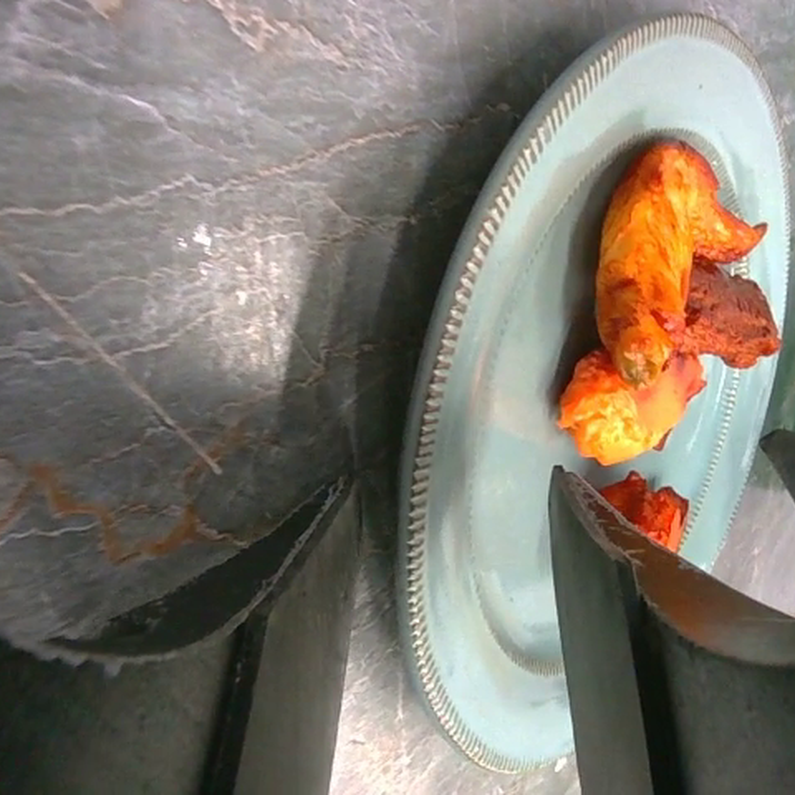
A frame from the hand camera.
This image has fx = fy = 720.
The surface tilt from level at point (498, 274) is 15°.
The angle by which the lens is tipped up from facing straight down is 48°.
